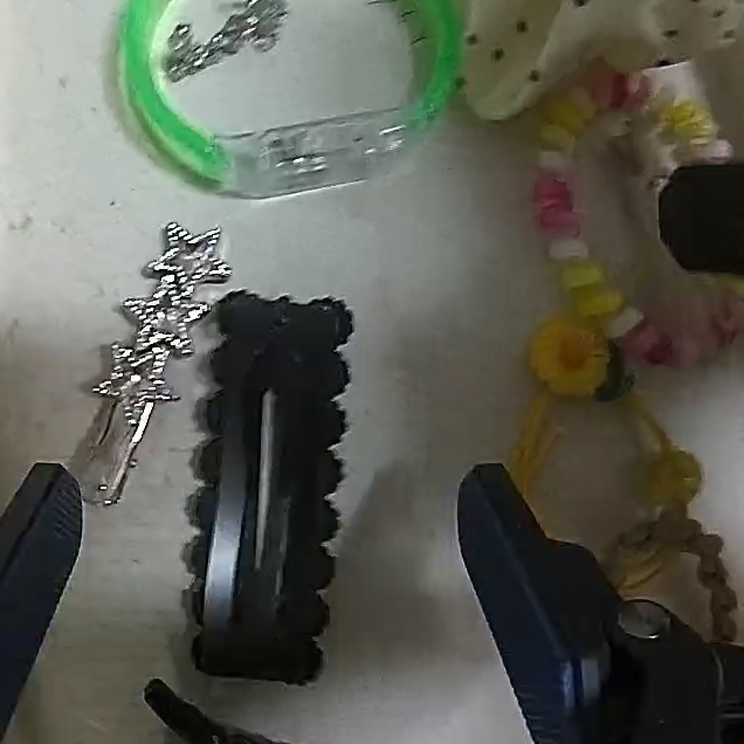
What distance is the black scalloped hair clip at (263,511) from the camera at?
14.4 cm
Tell me how wide the black scalloped hair clip at (263,511) is.
2.8 cm
